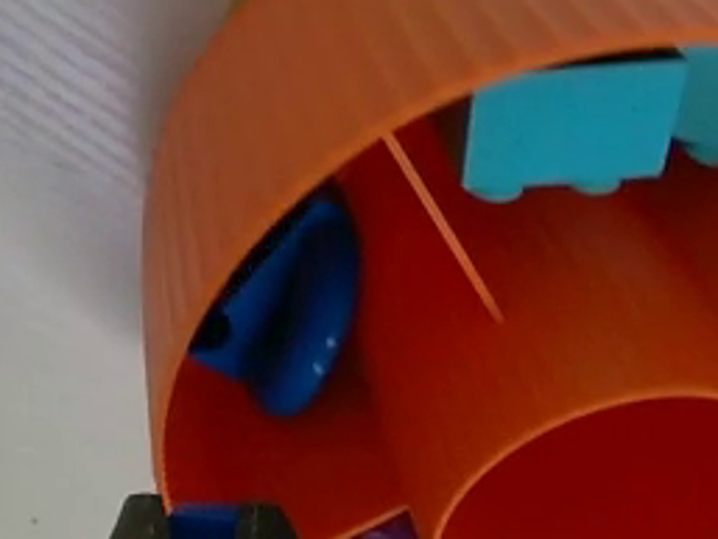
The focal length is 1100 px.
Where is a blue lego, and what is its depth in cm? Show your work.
Location: (283, 303)
Opposite edges: (243, 384), (354, 227)
Apparent size = √((354 − 243)² + (384 − 227)²) = 192 px
Physical size ≈ 4.2 cm
Distance = focal length × physical size / apparent size = 1100 × 4.2 / 192 = 24.1 cm
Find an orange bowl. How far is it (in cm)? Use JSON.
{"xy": [434, 32], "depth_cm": 16.7}
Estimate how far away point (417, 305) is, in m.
0.199
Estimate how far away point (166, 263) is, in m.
0.195
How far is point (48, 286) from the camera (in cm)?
28.0
